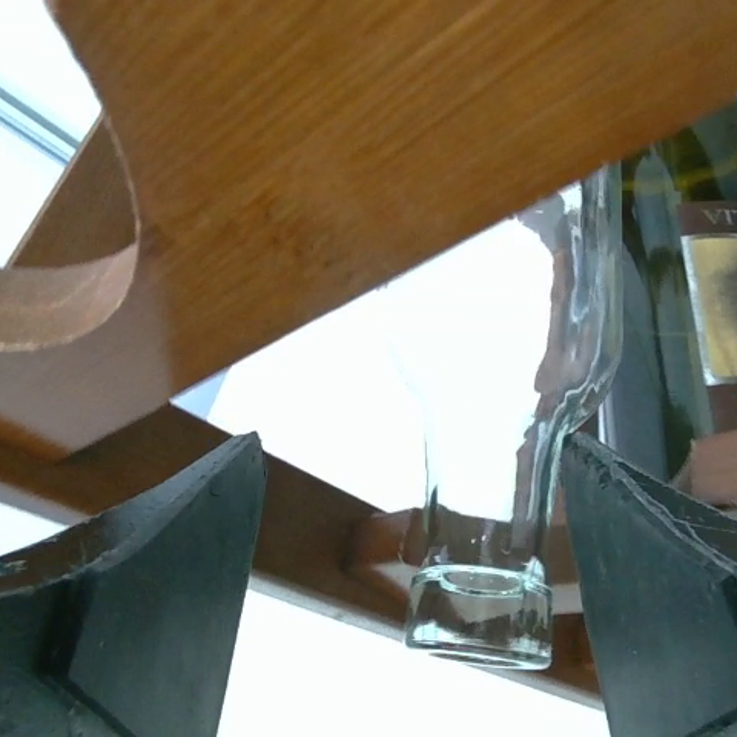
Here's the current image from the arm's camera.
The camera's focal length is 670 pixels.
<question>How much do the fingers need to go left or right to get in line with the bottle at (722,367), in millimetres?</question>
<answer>I'd say 95 mm to the right.</answer>
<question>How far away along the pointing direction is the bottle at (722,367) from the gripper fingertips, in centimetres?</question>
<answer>The bottle at (722,367) is 4.8 cm ahead.</answer>
